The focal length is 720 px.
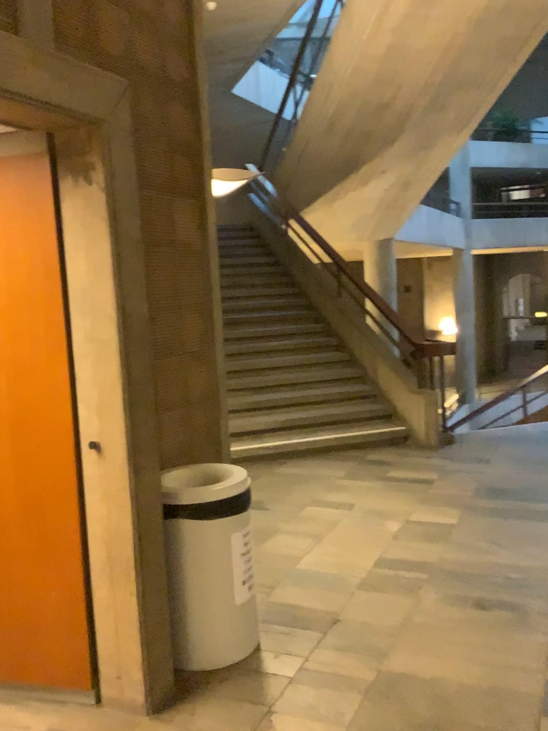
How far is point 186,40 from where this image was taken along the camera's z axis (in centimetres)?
347

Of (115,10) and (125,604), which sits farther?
(115,10)

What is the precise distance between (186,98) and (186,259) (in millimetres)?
788

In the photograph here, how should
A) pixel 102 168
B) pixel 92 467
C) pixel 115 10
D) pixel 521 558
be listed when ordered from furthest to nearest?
1. pixel 521 558
2. pixel 115 10
3. pixel 92 467
4. pixel 102 168

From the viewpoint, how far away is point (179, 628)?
114 inches

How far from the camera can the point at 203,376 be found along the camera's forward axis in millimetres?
3635

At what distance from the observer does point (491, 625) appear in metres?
3.09

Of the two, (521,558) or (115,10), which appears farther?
(521,558)

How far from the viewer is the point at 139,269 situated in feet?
8.43

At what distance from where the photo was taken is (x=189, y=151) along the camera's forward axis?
3.54 m

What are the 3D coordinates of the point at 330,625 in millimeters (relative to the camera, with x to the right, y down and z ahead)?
(247, 1134, 3178)

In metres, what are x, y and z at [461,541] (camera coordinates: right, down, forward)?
(1.05, 0.98, 4.04)

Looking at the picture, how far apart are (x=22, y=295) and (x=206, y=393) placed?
1.27 meters

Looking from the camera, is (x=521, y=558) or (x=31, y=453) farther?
(x=521, y=558)

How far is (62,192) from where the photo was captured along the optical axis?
244cm

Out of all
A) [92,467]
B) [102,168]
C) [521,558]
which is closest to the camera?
[102,168]

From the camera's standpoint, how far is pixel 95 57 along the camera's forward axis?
2.87 m

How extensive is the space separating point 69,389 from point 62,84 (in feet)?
3.36

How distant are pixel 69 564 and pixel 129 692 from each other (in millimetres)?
515

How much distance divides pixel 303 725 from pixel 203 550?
0.74 meters

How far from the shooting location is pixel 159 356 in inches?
140

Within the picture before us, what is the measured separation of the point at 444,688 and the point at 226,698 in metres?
0.80

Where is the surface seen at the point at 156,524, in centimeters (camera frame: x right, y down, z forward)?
(-43, 58, 264)
